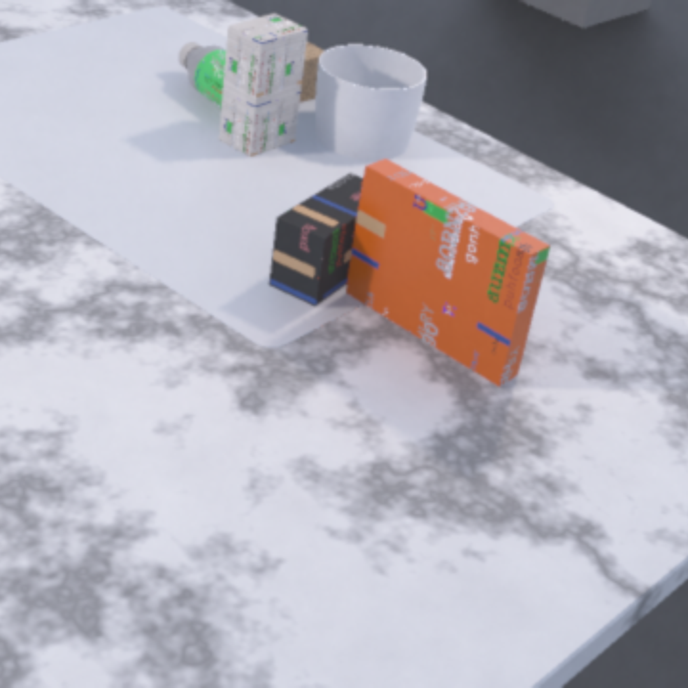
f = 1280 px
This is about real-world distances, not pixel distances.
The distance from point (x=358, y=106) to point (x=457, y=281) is 0.341 m.
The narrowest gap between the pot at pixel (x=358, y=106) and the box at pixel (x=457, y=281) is 0.237 m.
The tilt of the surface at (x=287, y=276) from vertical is 0°.
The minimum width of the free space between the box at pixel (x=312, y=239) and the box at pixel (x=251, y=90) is 0.167 m.
